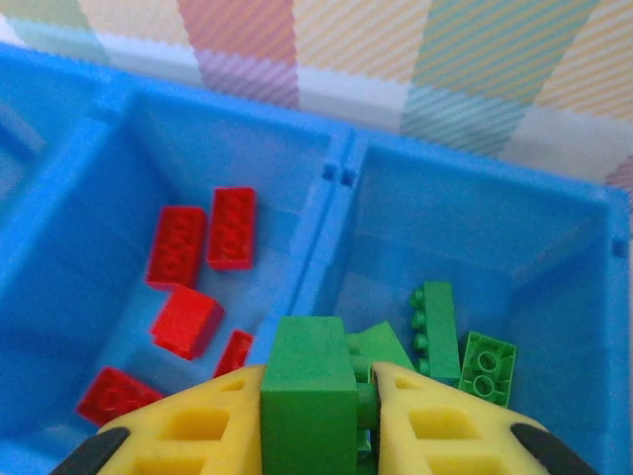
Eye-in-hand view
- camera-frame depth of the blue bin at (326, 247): 200 millimetres
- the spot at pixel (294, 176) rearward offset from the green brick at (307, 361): 196 millimetres
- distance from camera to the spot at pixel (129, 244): 286 millimetres
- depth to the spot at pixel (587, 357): 188 millimetres
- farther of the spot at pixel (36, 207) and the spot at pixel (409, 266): The spot at pixel (409, 266)
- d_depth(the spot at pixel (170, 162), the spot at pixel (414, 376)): 215 millimetres
